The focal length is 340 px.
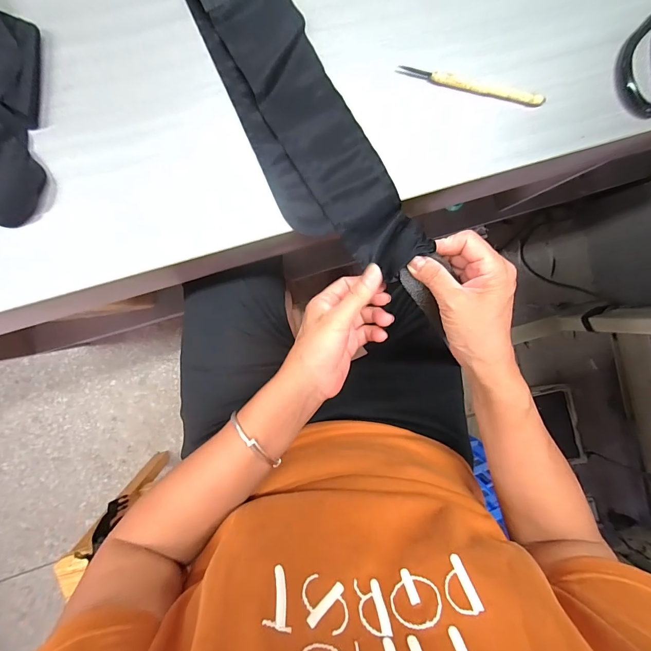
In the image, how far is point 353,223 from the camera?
1.058 ft

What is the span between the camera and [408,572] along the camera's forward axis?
0.237 metres

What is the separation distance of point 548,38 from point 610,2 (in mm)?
80

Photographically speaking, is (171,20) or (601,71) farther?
(601,71)

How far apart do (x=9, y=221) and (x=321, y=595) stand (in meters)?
0.380

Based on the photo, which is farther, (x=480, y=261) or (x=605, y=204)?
(x=605, y=204)

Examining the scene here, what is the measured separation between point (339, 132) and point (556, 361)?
3.919 feet

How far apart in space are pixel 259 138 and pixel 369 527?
344mm

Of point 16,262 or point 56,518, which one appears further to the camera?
point 56,518

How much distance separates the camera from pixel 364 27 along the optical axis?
0.316m

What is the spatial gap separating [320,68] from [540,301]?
107.1cm

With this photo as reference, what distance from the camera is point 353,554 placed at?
243 mm

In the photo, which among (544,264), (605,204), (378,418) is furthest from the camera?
(544,264)

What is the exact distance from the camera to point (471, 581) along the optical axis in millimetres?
220

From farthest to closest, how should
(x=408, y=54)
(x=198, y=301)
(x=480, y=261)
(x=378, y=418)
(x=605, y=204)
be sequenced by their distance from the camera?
(x=605, y=204) → (x=378, y=418) → (x=198, y=301) → (x=408, y=54) → (x=480, y=261)

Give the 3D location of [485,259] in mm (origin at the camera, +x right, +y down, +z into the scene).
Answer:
(135, -56, 285)

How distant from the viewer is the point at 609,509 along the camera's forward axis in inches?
43.96

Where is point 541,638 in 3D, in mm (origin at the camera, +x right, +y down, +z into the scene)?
(121, 174, 189)

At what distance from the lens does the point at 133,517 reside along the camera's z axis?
0.290 m

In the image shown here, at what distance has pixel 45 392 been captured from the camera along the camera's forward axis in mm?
974

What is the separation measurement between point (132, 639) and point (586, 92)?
58.2 centimetres

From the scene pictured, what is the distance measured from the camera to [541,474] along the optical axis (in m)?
0.310

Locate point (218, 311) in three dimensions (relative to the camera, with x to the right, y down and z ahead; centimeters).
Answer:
(-13.6, -1.7, 43.2)
